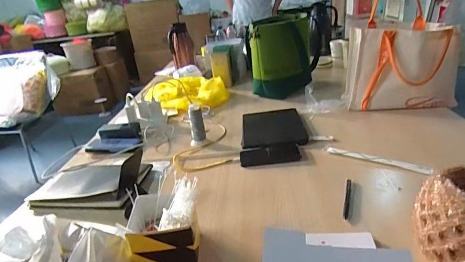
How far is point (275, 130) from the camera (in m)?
1.02
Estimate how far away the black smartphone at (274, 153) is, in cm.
88.4
